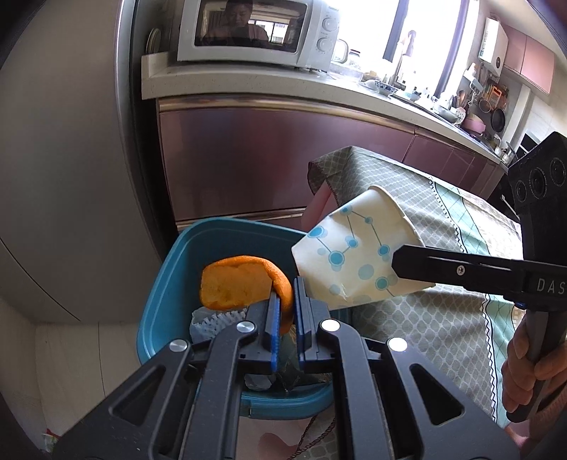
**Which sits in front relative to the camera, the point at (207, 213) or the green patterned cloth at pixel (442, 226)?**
The green patterned cloth at pixel (442, 226)

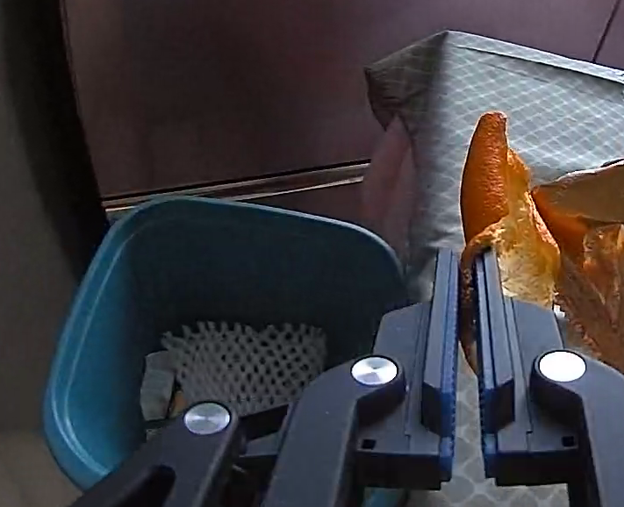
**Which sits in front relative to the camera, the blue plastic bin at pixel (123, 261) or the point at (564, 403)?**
The point at (564, 403)

